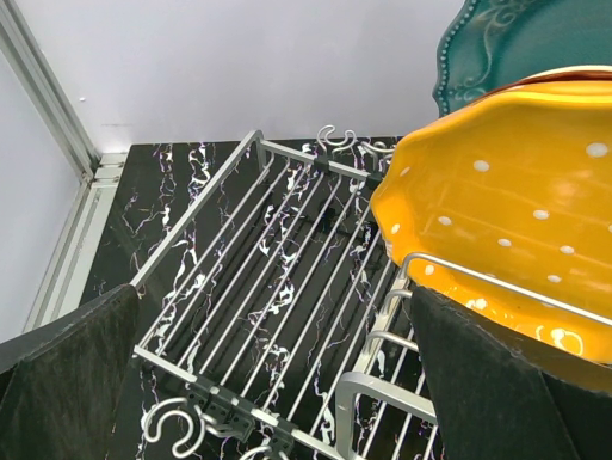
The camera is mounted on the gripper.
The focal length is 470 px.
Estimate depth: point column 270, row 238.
~581 millimetres.
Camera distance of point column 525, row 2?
~275 millimetres.
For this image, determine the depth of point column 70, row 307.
~535 millimetres.
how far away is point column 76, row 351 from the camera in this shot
~99 millimetres.
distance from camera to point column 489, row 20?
~286 millimetres.
